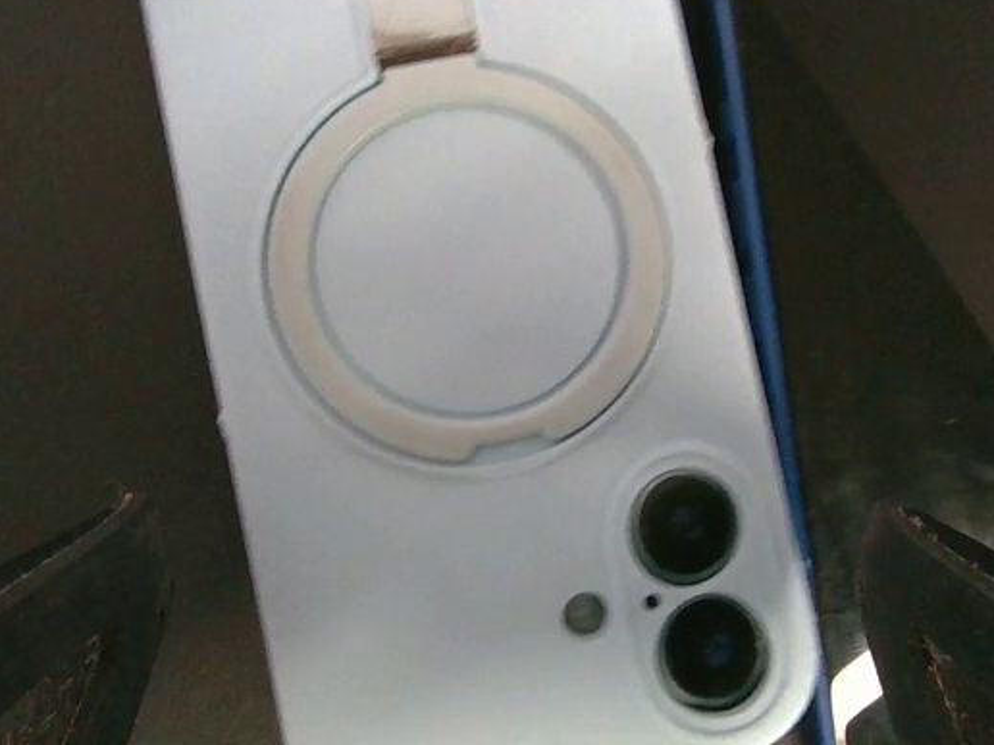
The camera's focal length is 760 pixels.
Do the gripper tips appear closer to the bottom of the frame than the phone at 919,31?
Yes
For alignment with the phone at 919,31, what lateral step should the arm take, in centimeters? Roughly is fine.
6 centimeters right
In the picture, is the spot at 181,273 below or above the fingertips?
Above
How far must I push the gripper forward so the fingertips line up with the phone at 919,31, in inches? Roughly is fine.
Around 2 inches
